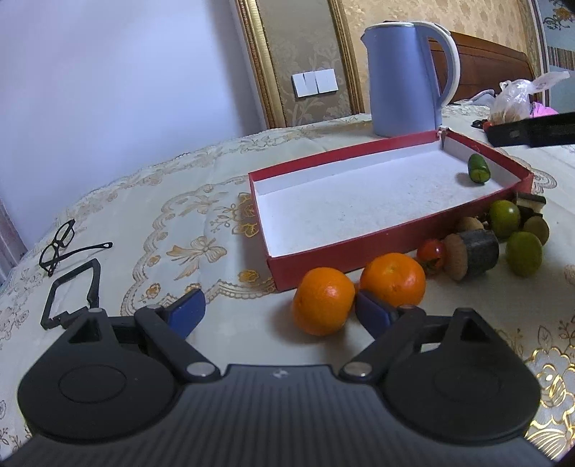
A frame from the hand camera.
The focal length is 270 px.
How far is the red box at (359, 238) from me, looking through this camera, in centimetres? About 18.5 centimetres.
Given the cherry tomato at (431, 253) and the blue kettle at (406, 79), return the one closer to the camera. The cherry tomato.
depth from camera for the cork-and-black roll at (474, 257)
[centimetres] About 15.1 centimetres.
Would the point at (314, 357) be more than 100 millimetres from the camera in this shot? Yes.
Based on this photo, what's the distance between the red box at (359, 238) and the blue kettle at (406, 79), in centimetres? About 38.8 centimetres.
